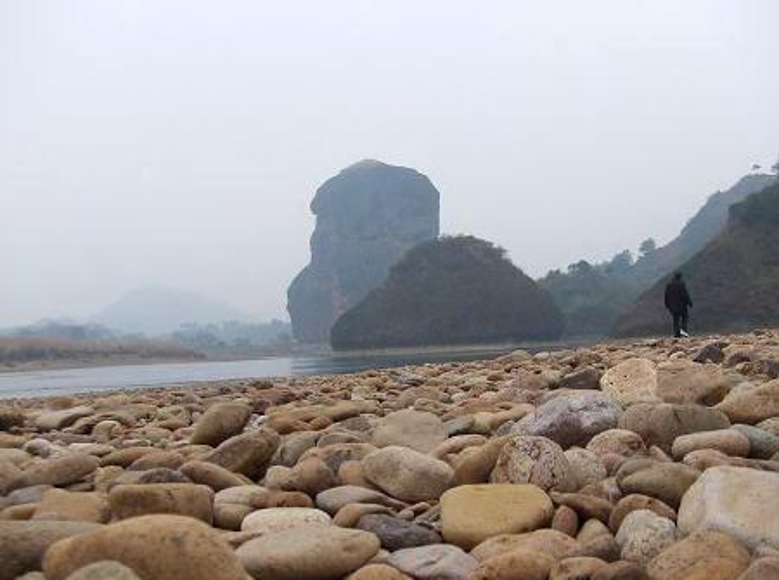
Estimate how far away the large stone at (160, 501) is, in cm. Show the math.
Endpoints: (107, 498), (213, 504)
True size ≈ 37.1 cm
Apparent size = sqrt((213 - 107)^2 + (504 - 498)^2) = 106 px
Focal length ≈ 810 px
Distance = focal length * true size / apparent size = 810 * 37.1 / 106 = 283.5 cm
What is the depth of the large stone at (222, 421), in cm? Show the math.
Endpoints: (190, 438), (251, 406)
True size ≈ 41.1 cm
Apparent size = sqrt((251 - 190)^2 + (438 - 406)^2) = 69 px
Distance = focal length * true size / apparent size = 810 * 41.1 / 69 = 482.5 cm
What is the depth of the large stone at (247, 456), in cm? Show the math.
Endpoints: (204, 459), (280, 435)
True size ≈ 38.3 cm
Apparent size = sqrt((280 - 204)^2 + (459 - 435)^2) = 80 px
Distance = focal length * true size / apparent size = 810 * 38.3 / 80 = 387.8 cm
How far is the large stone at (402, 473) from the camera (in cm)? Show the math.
Endpoints: (362, 460), (449, 488)
True size ≈ 38.1 cm
Apparent size = sqrt((449 - 362)^2 + (488 - 460)^2) = 91 px
Distance = focal length * true size / apparent size = 810 * 38.1 / 91 = 339.1 cm
